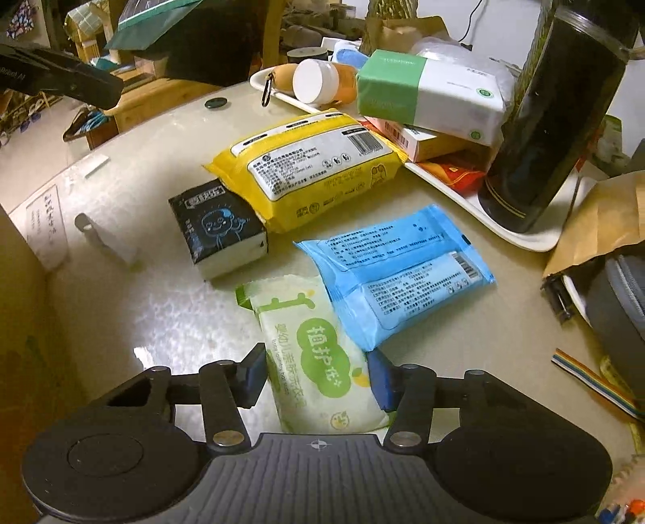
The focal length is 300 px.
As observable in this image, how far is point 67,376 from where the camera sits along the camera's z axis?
0.492 ft

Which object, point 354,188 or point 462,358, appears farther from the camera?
point 354,188

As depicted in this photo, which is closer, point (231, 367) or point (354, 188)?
point (231, 367)

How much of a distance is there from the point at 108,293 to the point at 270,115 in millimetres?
260

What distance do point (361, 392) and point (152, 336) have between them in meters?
0.135

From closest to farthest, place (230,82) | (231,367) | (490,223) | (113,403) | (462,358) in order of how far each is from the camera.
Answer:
(113,403)
(231,367)
(462,358)
(490,223)
(230,82)

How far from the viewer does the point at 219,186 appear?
206 millimetres

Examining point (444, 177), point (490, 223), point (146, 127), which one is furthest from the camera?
point (146, 127)

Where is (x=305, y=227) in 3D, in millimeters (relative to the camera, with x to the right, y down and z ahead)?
(-9, -40, 224)

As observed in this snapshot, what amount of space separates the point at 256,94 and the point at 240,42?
0.301 metres

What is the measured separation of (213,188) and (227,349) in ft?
0.378

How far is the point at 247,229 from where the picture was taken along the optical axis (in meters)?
0.186

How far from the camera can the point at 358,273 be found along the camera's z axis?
0.561 feet

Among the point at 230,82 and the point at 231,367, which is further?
the point at 230,82

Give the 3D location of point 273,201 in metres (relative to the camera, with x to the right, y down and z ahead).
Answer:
(-0.029, -0.052, 0.192)

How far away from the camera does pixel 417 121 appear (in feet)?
0.779

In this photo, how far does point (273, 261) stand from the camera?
0.207 meters

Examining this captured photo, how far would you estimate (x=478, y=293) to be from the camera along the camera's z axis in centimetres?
20.0

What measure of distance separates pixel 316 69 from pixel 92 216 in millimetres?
272

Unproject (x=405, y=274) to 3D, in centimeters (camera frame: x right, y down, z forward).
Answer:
(5.3, -0.4, 17.8)

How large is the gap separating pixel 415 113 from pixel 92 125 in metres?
0.989

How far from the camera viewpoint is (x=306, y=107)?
11.57 inches

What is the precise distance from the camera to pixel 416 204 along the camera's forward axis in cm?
24.2
